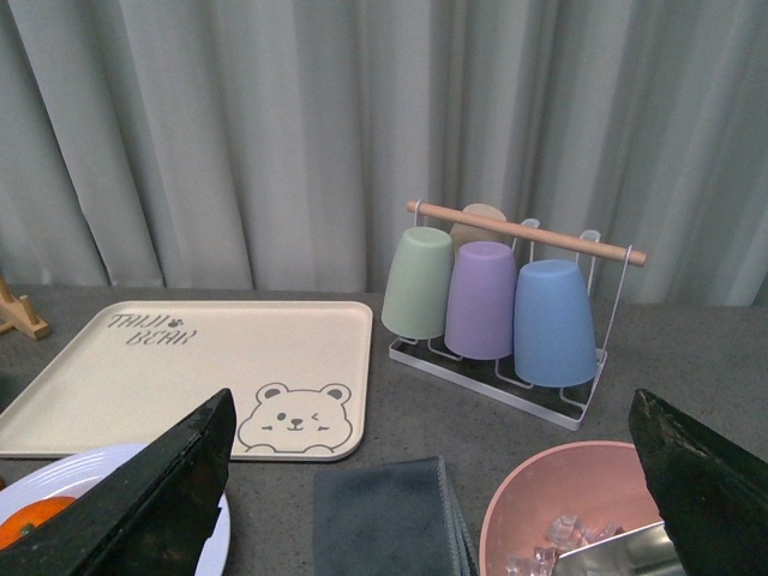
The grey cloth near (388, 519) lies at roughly 0.382 meters from the camera.
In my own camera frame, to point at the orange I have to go down.
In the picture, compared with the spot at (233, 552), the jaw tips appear higher.
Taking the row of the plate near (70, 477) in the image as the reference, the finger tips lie above it.
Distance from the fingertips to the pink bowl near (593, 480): 0.304 meters.
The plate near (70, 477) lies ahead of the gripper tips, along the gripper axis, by 0.203 meters.
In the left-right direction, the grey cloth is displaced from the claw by 0.006 meters left.
